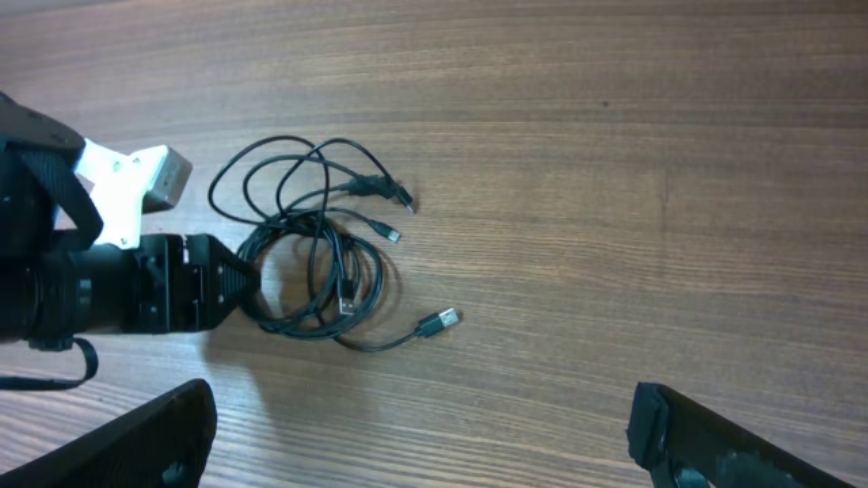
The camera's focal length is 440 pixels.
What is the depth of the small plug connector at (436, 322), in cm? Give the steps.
Physical size ~ 3.5 cm
Endpoints: (416, 333), (456, 313)
Apparent size = sqrt((456 - 416)**2 + (333 - 313)**2) = 45 px
Depth = focal length * physical size / apparent size = 440 * 3.5 / 45 = 34.2 cm
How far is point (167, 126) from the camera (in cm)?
50.0
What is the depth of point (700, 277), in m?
0.317
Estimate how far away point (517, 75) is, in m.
0.422
